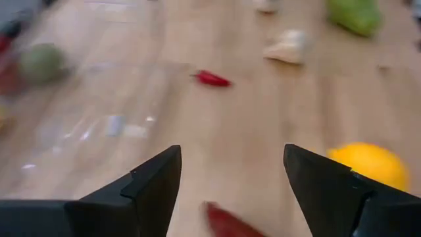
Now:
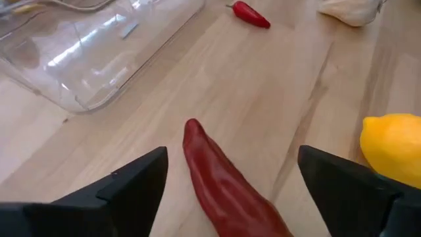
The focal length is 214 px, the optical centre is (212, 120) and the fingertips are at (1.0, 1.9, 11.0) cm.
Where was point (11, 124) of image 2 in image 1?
out of view
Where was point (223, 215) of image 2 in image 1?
out of view
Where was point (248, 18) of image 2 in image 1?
[213, 82]
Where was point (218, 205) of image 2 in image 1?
out of view
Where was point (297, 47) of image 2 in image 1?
[260, 95]
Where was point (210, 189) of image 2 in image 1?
out of view
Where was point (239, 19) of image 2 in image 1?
[205, 84]
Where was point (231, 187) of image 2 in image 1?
out of view
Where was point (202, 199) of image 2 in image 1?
out of view
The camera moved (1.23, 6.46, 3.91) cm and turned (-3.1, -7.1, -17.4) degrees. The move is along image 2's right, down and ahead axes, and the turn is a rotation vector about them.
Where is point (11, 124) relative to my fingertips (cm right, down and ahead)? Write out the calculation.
Match in image 1: out of view, so can't triangulate
Depth: about 19.3 cm
Right of the camera: about -18.4 cm
Down from the camera: about 0.3 cm
Offset = (right, down, depth) - fingertips = (-18.4, 0.3, 19.3) - (1.0, 1.9, 11.0) = (-19.4, -1.6, 8.3) cm
Between the fingers? no
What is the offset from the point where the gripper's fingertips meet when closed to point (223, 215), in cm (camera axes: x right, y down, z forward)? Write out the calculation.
Match in image 1: out of view, so can't triangulate
Depth: about 13.3 cm
Right of the camera = (x - centre x) * depth / focal length = (223 - 212) * 13.3 / 214 = 0.7 cm
Down from the camera = (y - centre y) * depth / focal length = (215 - 120) * 13.3 / 214 = 5.9 cm
Offset = (right, down, depth) - fingertips = (0.7, 5.9, 13.3) - (1.0, 1.9, 11.0) = (-0.3, 4.0, 2.3) cm
Between the fingers? no
